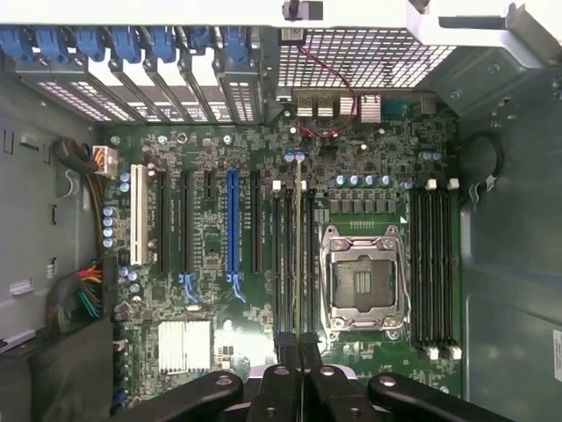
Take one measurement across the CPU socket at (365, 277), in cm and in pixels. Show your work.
Actual size ≈ 8.2 cm
Endpoints: (365, 236), (365, 329)
Size in the image = 329 - 236 = 93 px
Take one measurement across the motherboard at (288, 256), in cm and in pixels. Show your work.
Actual size ≈ 30.5 cm
Endpoints: (119, 261), (459, 251)
Size in the image = √((459 - 119)² + (261 - 251)²) = 340 px
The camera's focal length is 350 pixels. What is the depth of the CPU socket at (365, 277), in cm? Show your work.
Depth = focal length · actual size / size in the image = 350 · 8.2 / 93 = 30.9 cm
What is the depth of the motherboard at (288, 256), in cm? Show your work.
Depth = focal length · actual size / size in the image = 350 · 30.5 / 340 = 31.4 cm
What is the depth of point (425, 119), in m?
0.315
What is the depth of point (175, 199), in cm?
30.8
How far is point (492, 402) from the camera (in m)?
0.273
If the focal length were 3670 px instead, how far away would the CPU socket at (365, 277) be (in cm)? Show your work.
Depth = focal length · actual size / size in the image = 3670 · 8.2 / 93 = 323.6 cm
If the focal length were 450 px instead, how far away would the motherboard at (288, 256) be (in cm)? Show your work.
Depth = focal length · actual size / size in the image = 450 · 30.5 / 340 = 40.4 cm
